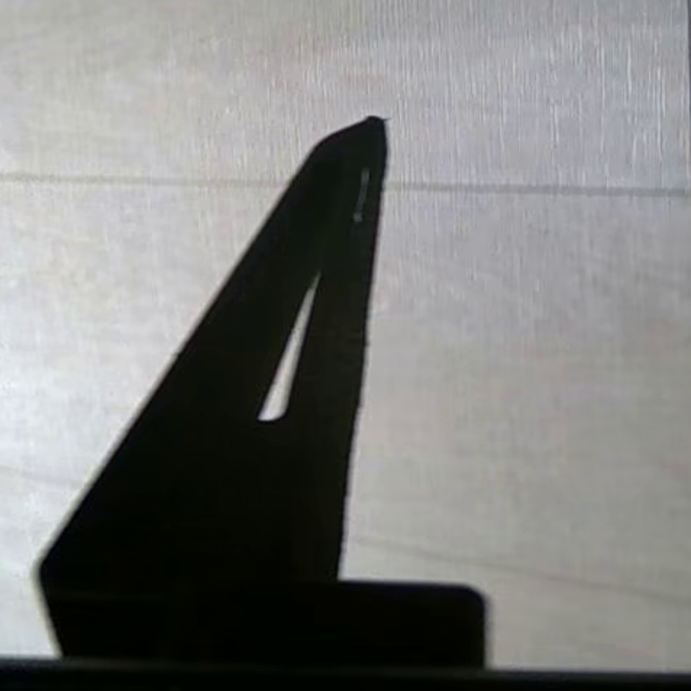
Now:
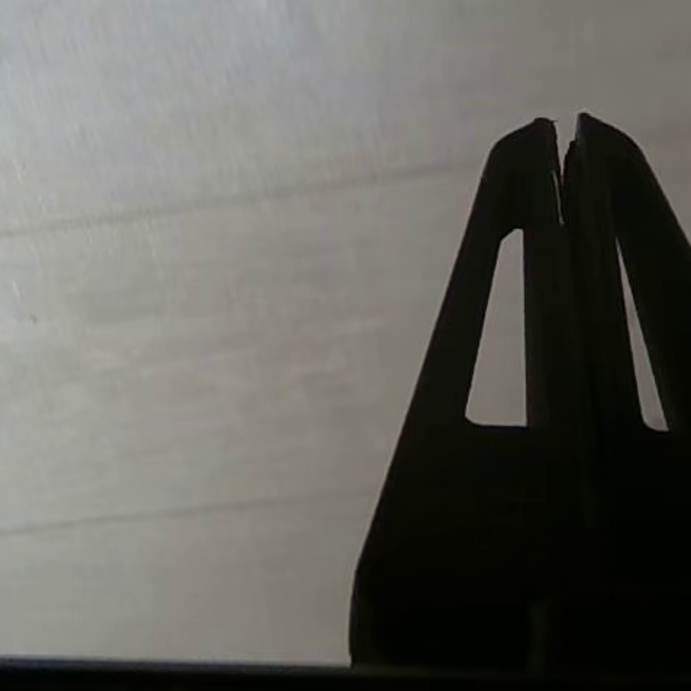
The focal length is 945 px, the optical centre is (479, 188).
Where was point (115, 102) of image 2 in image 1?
[463, 450]
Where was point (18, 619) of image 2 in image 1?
out of view
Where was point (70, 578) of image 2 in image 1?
out of view
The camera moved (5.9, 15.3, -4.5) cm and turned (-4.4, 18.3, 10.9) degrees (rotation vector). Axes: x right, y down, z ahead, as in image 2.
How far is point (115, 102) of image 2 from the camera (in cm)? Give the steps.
Same point in image 1: (463, 450)
Lens distortion: small
Corrected for the turn = (463, 450) rotated by (4.4, -18.3, -10.9) degrees = (200, 412)
Disparity in y = 412 - 102 = 310 px
Pixels from centre = 412 - 188 = 224 px
Depth = (focal length × move down - pixels from centre × move ahead) / disparity = (945 × 15.3 - 224 × (-4.5)) / 310 = (14458.5 - (-1008)) / 310 = 15466.5 / 310 = 49.9 cm
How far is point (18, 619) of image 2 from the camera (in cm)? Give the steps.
Same point in image 1: out of view, so can't triangulate
Estimated depth ≈ 60.7 cm
